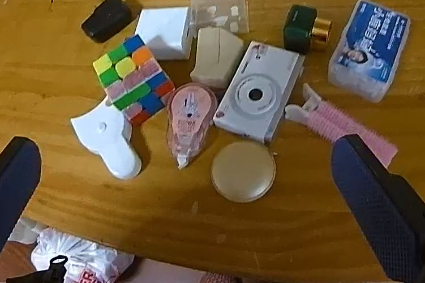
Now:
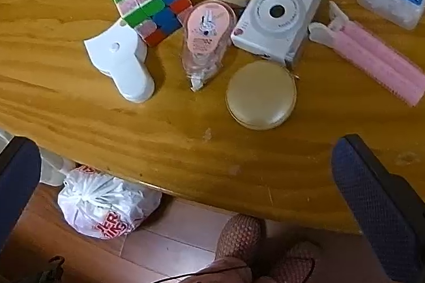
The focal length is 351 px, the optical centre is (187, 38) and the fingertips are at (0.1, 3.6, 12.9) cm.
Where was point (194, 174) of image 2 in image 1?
[184, 242]
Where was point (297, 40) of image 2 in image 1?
[275, 120]
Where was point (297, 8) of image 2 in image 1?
[274, 91]
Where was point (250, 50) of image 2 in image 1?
[231, 131]
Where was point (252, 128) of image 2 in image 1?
[236, 201]
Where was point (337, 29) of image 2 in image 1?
[310, 109]
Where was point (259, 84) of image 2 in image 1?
[241, 162]
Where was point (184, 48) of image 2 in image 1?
[170, 130]
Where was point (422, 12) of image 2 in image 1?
[388, 86]
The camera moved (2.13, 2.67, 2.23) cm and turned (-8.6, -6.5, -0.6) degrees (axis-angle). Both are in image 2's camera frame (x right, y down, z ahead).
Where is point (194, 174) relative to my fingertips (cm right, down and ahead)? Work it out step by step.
Match in image 1: (184, 242)
Lens distortion: noticeable, but triangulation still works here
Corrected for the turn = (184, 242) rotated by (8.6, 6.5, 0.6) degrees = (221, 178)
Parallax in x = 221 - 194 = 27 px
Pixels from centre = 221 - 187 = 34 px
Depth = (focal length * move right - pixels from centre * move ahead) / parallax = (351 * 2.13 - 34 * 2.23) / 27 = (747.63 - 75.82) / 27 = 671.81 / 27 = 24.9 cm
Right of the camera ≈ 0.6 cm
Down from the camera ≈ 10.2 cm
Offset = (right, down, depth) - fingertips = (0.6, 10.2, 24.9) - (0.1, 3.6, 12.9) = (0.5, 6.6, 12.0) cm
Would closing now pinch that exact spot? no
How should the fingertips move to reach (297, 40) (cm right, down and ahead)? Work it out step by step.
Match in image 1: (275, 120)
Lens distortion: too large to triangulate
Depth by eye ≈ 26.0 cm
Right of the camera ≈ 8.5 cm
Down from the camera ≈ 0.2 cm
Offset = (right, down, depth) - fingertips = (8.5, 0.2, 26.0) - (0.1, 3.6, 12.9) = (8.4, -3.4, 13.1) cm
Would closing now pinch that exact spot? no
